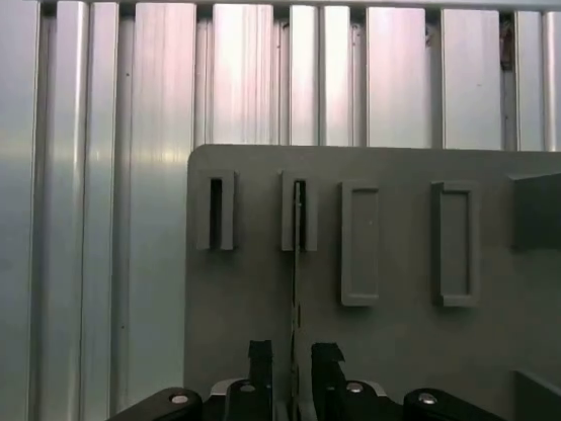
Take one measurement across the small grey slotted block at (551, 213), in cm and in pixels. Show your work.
Actual size ≈ 3.2 cm
Edges: (551, 174), (551, 248)
Apparent size = 248 − 174 = 74 px
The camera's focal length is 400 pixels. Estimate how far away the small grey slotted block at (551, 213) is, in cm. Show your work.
Depth = focal length × actual size ÷ apparent size = 400 × 3.2 ÷ 74 = 17.3 cm
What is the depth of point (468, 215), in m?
0.187
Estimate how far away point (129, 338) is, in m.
0.197
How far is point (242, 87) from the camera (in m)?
0.205
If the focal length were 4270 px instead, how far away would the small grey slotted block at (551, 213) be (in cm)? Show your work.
Depth = focal length × actual size ÷ apparent size = 4270 × 3.2 ÷ 74 = 184.6 cm
